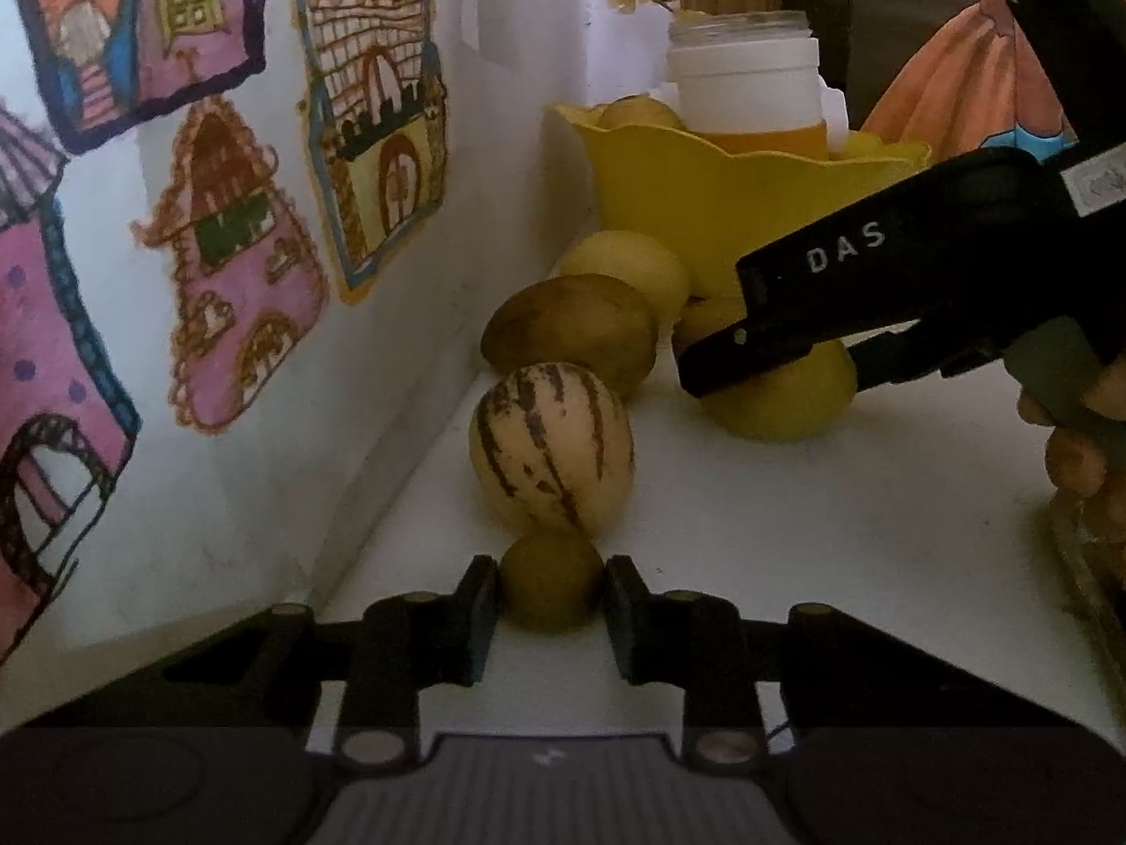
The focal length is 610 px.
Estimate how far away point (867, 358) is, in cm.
21.4
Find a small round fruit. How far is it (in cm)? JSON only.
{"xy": [551, 588], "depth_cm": 14.6}
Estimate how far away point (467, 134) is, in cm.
20.3
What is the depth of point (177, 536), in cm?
9.4
